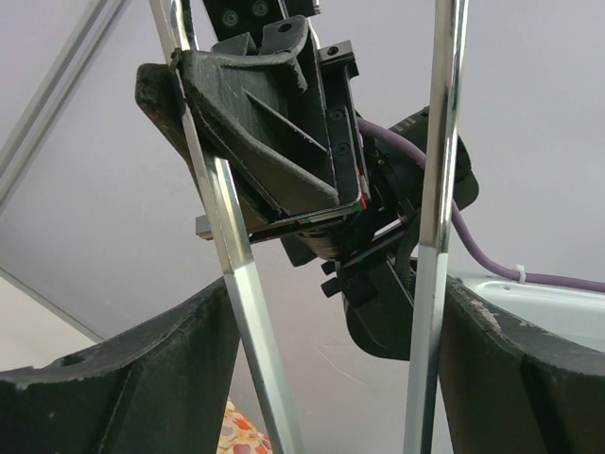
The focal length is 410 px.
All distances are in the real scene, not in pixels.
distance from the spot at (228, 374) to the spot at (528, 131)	607 millimeters.
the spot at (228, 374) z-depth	126 millimeters.
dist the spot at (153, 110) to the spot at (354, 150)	93 millimeters.
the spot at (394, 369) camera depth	639 millimeters.
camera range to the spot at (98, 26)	623 millimeters.
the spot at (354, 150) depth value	177 millimeters.
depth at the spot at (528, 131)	579 millimeters.
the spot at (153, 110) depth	107 millimeters.
